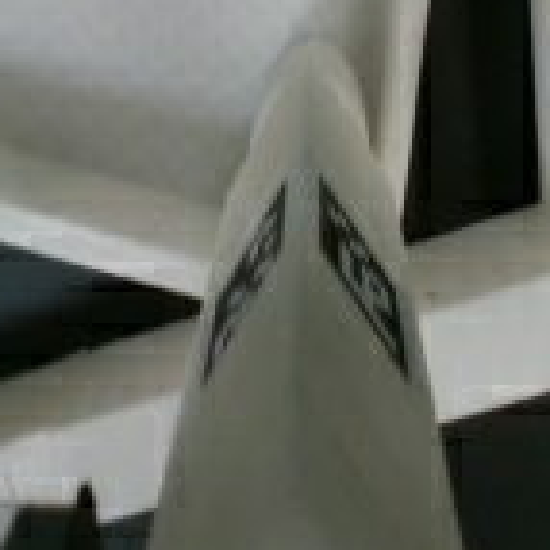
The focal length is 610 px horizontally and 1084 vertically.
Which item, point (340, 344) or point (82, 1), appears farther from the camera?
point (82, 1)

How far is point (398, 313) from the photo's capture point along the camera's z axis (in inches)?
4.24

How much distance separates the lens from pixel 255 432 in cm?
6.8

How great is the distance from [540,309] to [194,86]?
10.7 centimetres

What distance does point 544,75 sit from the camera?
17.3 centimetres

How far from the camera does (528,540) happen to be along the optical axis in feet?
0.711

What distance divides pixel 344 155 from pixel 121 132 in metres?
0.088

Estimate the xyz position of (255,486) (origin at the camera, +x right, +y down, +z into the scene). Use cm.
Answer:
(-0.2, 1.2, 6.1)

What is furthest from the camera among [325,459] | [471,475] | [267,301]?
[471,475]

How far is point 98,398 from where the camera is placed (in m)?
0.190

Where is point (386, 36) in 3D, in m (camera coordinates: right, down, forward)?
(0.033, -0.040, 0.178)

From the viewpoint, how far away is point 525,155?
0.612ft

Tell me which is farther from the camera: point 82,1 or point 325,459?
point 82,1

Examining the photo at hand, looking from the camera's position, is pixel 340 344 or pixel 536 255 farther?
pixel 536 255

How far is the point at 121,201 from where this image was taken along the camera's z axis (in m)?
0.186

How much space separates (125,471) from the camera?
18.5 cm

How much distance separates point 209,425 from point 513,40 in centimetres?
13.4

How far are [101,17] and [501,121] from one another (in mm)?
123

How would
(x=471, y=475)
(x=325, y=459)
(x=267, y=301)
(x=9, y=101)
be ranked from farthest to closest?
1. (x=471, y=475)
2. (x=9, y=101)
3. (x=267, y=301)
4. (x=325, y=459)

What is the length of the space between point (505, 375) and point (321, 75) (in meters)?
0.071

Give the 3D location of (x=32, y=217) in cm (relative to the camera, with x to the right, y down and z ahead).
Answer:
(-6.7, -0.9, 17.3)

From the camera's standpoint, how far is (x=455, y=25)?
0.589 ft

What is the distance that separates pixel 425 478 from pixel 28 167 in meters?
0.147
